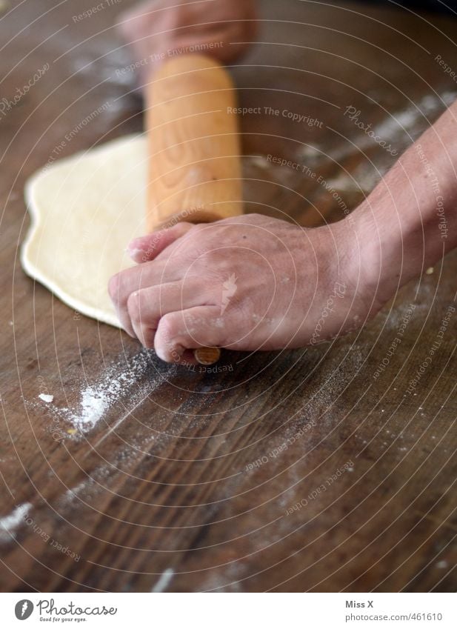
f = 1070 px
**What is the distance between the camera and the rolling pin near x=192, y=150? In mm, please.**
730 mm

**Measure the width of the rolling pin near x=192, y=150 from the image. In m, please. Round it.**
0.06 m

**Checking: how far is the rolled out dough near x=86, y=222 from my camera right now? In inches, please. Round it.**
29 in

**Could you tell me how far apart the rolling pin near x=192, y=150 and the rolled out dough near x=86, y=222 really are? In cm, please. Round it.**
9 cm

